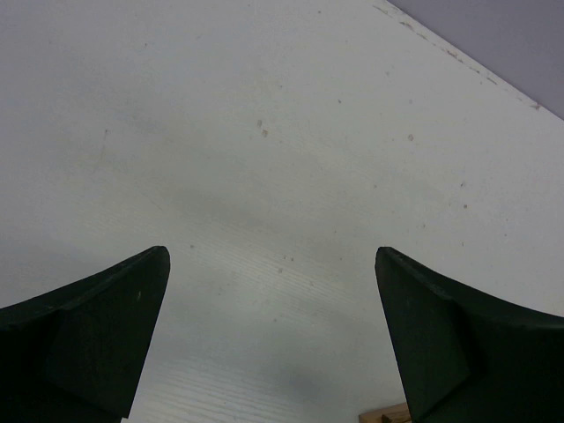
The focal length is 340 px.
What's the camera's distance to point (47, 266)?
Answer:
approximately 26.6 centimeters
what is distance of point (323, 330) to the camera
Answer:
approximately 33.5 centimeters
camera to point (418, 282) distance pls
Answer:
approximately 10.1 centimeters
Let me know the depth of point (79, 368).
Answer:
approximately 8.8 centimeters
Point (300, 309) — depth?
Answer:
approximately 33.1 centimeters
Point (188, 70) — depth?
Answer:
approximately 33.2 centimeters
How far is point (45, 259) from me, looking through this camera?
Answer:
approximately 26.7 centimeters
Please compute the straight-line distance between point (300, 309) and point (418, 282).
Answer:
approximately 24.3 centimeters
